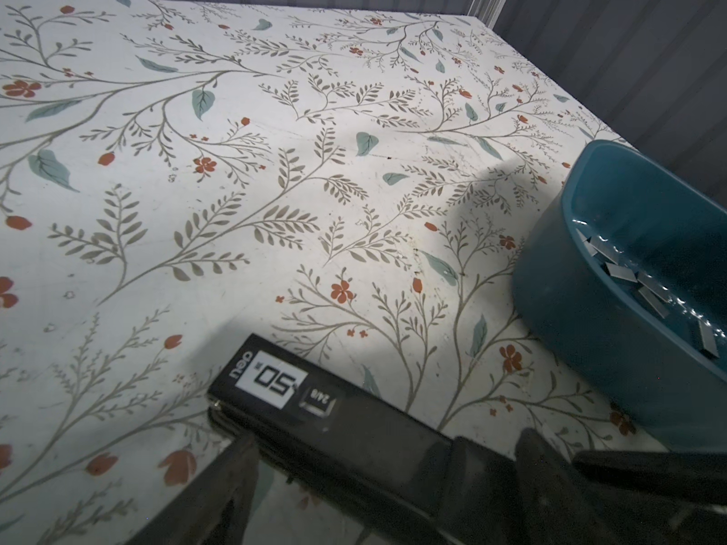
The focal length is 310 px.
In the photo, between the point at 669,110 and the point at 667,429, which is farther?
the point at 669,110

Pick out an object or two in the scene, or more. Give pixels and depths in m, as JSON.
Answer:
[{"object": "teal bowl", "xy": [562, 292], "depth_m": 0.151}, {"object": "floral desk", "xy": [186, 188], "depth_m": 0.185}, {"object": "staples", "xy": [653, 294], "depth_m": 0.225}]

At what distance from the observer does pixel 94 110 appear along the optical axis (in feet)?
0.65

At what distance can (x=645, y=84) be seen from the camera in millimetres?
412

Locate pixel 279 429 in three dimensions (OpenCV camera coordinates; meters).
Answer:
(-0.026, 0.046, 0.098)

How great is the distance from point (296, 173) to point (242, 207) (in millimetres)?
45

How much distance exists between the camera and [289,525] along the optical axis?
11.5 cm

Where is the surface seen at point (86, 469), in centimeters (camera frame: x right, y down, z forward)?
(-9.6, 6.4, 11.4)

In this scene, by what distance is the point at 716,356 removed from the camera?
205 mm

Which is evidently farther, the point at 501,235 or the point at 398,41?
the point at 398,41

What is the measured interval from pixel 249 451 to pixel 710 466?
120 mm

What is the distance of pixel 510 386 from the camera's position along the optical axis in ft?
0.55

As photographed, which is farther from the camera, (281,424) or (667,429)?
(667,429)

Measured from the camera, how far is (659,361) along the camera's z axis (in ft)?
0.43

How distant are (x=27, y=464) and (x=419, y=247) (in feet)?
0.63

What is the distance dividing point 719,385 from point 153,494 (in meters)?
0.23

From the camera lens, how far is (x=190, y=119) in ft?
0.70

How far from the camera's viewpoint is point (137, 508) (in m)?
0.11
